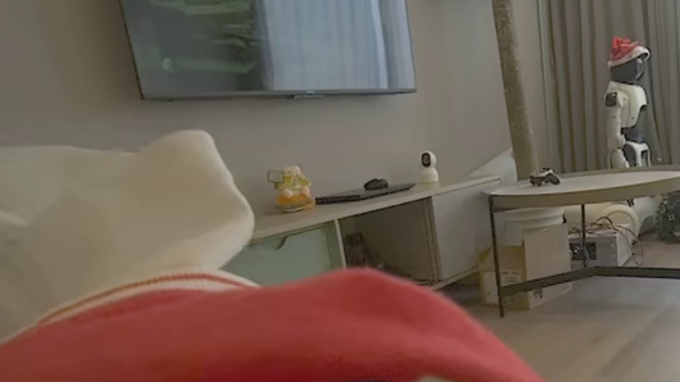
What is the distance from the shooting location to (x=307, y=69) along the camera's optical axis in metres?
2.336

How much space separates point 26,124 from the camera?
1.752 meters

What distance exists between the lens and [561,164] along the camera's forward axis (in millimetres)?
3634

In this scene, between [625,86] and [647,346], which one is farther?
[625,86]

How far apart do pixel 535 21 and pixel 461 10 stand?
29.22 inches

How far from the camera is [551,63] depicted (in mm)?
3641

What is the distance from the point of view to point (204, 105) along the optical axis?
210.3 cm

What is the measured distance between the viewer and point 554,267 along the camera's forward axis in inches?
91.78

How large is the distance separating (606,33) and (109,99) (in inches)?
105.09

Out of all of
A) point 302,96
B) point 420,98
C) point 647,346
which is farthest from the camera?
point 420,98

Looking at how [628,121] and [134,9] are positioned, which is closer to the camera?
[134,9]

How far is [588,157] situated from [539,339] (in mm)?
1902

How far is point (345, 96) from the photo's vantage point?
8.277 feet

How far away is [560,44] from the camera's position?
142.01 inches

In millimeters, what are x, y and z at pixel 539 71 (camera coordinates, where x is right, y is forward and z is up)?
(1123, 3582, 675)

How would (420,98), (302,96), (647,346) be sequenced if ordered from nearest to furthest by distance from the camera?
(647,346) < (302,96) < (420,98)

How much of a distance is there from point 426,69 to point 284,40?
812 mm

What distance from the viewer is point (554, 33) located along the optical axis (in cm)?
362.4

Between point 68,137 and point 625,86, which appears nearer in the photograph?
point 68,137

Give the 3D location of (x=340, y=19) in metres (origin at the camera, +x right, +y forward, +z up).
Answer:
(0.016, 2.487, 0.618)

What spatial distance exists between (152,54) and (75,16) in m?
0.200

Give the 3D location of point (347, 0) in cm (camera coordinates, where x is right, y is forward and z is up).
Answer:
(4.0, 251.7, 69.5)

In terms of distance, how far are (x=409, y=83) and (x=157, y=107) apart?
3.614 ft
